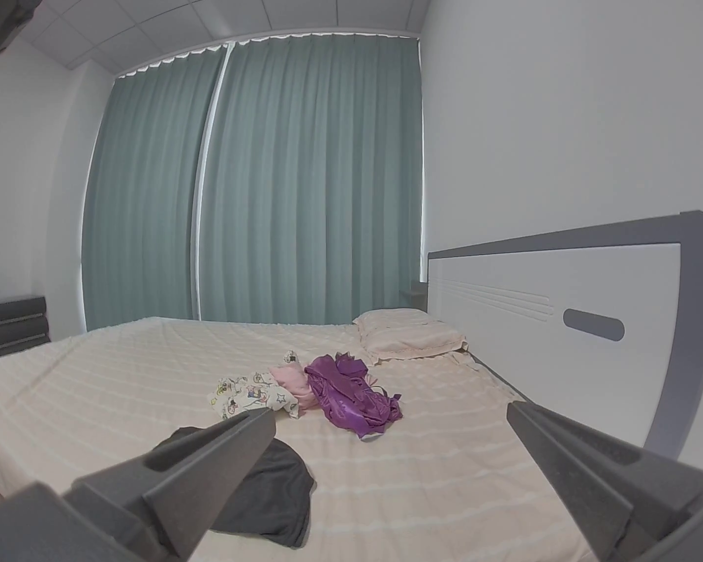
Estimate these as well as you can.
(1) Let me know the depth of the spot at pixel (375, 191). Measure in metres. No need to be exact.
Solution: 1.89
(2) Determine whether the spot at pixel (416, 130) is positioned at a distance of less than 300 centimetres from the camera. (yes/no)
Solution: Yes.
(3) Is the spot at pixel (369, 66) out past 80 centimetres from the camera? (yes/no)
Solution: Yes.
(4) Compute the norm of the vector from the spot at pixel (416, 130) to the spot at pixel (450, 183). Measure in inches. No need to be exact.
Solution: 35
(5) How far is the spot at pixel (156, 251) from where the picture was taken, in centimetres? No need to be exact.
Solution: 194
